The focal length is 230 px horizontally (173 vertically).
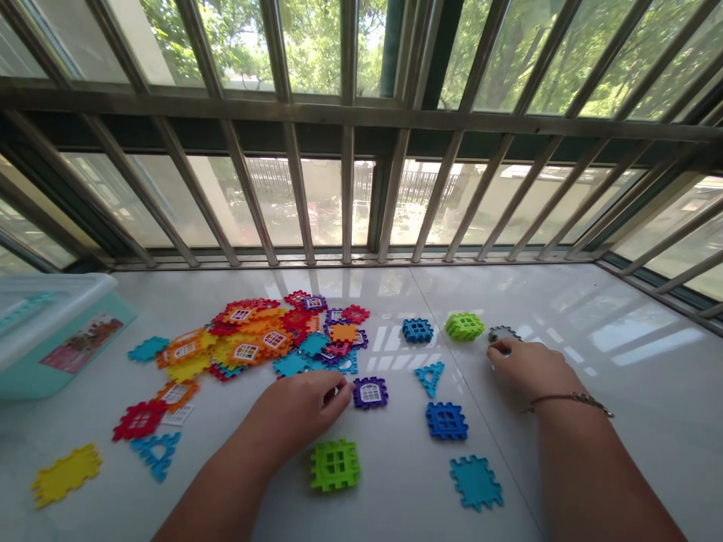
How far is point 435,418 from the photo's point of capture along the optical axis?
0.324m

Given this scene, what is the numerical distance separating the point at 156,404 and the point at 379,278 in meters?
0.695

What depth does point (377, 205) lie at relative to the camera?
58.2 centimetres

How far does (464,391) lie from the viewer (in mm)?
367

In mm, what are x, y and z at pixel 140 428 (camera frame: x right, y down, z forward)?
(-299, 282, 313)

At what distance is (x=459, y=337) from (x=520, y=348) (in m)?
0.106

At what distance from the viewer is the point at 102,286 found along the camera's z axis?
1.288 feet

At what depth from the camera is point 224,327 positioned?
1.431 ft

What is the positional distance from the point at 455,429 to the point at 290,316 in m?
0.366

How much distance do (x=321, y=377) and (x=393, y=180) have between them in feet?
1.567

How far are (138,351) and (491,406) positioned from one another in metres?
0.604

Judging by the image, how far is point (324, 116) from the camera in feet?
1.256

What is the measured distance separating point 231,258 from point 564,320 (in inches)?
47.87

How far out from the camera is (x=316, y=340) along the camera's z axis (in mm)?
430

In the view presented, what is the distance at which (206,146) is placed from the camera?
2.032 feet

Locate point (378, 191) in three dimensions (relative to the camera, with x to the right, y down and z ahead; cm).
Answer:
(4.1, -25.0, 55.6)

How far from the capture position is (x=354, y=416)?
335 millimetres

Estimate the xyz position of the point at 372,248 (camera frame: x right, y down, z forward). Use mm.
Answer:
(32, -89, 690)
